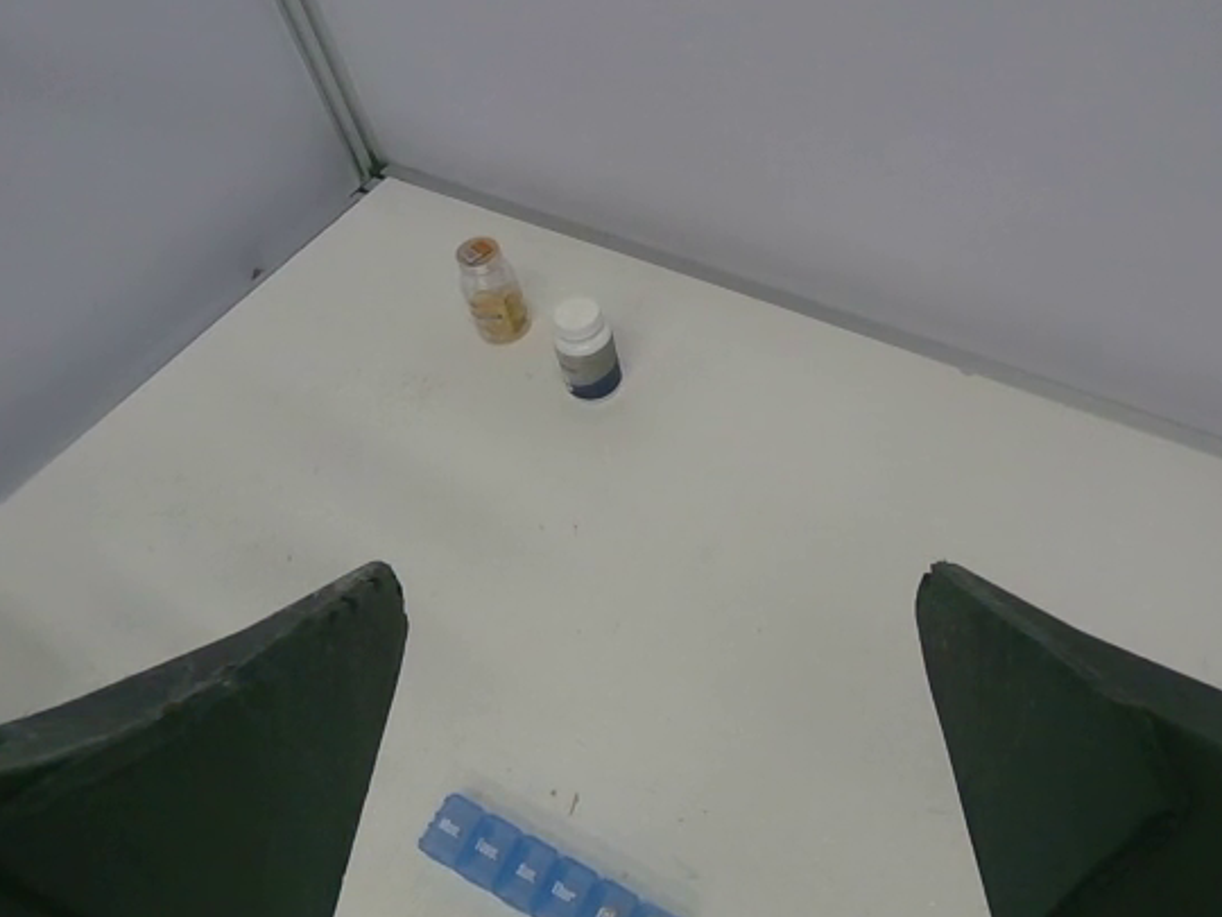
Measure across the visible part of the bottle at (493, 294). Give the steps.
Physical span ≈ 10.0 cm
Edge pixels: (473, 238), (510, 340)
Apparent span = √((510 - 473)² + (340 - 238)²) = 109 px
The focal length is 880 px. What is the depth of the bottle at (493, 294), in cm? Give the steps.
Depth = focal length × physical span / apparent span = 880 × 10.0 / 109 = 80.7 cm
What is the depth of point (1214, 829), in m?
0.072
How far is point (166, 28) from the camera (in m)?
0.829
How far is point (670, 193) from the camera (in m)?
0.834
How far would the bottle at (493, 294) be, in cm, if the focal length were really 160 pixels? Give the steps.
Depth = focal length × physical span / apparent span = 160 × 10.0 / 109 = 14.7 cm
